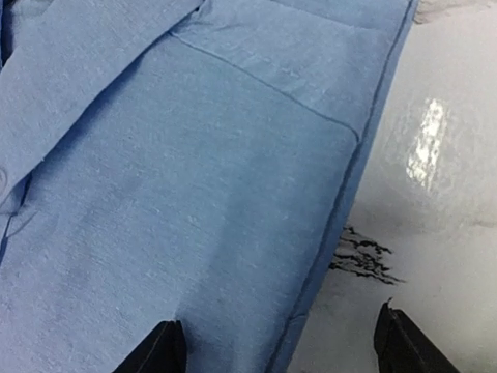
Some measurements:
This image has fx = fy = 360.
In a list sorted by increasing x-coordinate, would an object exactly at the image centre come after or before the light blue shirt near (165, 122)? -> after
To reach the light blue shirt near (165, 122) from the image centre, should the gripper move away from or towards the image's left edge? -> towards
